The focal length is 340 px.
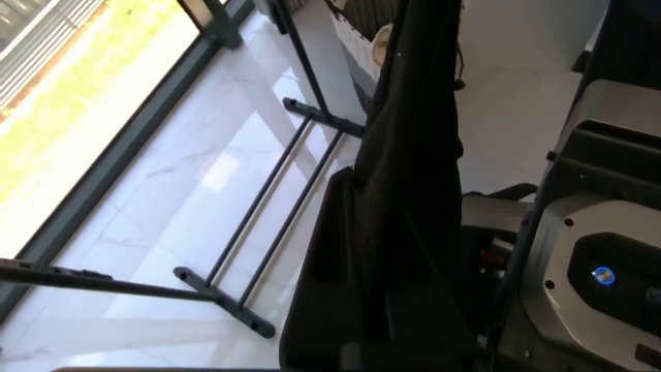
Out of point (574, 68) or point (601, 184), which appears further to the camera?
point (574, 68)

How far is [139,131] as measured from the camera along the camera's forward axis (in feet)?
3.77

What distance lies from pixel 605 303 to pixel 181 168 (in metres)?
1.12

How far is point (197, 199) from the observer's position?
107.7 cm

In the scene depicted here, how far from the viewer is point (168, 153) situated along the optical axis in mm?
1153

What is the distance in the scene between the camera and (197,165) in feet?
3.68

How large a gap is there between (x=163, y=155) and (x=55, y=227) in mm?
397

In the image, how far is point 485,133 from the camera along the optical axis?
0.96 meters

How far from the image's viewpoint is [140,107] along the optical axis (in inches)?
46.45

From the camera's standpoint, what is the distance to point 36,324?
1001 mm

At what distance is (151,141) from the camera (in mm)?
1178

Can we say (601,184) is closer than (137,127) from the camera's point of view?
Yes

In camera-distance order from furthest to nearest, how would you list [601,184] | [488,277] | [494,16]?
[494,16] → [488,277] → [601,184]

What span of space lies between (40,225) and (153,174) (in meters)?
0.38

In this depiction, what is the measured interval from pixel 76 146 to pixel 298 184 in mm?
765

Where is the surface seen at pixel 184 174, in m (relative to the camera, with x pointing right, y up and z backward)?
(-0.480, 0.045, -1.117)

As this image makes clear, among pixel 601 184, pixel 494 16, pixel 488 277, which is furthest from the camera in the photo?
pixel 494 16

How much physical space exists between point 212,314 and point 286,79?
79.1 centimetres

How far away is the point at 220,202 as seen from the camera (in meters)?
1.06

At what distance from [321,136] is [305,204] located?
0.752 ft

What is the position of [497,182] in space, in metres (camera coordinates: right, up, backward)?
(0.457, 0.014, -0.917)

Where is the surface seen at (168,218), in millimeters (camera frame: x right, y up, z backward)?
(-509, -98, -1069)
